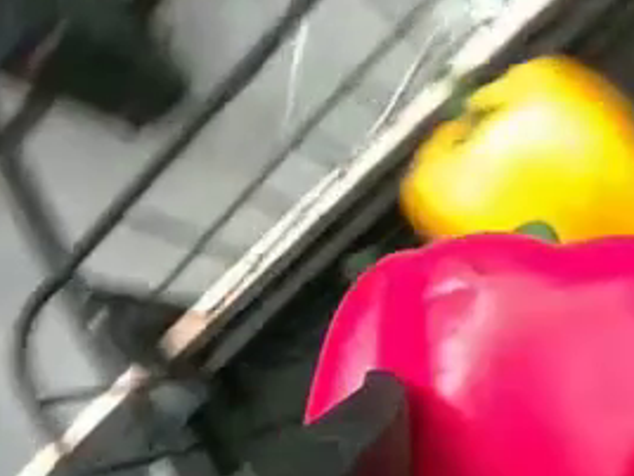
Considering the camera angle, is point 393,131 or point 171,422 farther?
point 171,422

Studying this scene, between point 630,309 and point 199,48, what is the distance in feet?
4.693

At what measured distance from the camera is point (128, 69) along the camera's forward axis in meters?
1.397

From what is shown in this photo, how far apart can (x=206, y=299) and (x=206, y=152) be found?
0.933m

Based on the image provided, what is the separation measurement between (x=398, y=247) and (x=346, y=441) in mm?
247

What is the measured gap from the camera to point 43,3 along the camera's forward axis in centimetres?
124.9

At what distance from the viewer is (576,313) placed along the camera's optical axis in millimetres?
97

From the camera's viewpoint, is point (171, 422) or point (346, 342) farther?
point (171, 422)

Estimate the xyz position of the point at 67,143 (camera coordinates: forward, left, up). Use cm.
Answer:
(162.3, 46.1, 17.9)

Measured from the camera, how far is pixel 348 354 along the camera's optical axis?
0.114 meters

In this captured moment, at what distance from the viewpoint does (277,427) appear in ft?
1.126

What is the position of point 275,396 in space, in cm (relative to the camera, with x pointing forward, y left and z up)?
(34.7, 1.7, -7.0)

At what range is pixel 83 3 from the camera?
135.1cm

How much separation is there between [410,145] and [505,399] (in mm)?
228

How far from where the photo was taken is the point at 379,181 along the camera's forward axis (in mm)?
323

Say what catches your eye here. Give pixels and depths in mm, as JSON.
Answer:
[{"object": "yellow pepper", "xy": [540, 145], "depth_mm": 224}]

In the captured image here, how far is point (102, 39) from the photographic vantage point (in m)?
1.325

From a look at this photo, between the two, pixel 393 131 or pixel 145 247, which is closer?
pixel 393 131
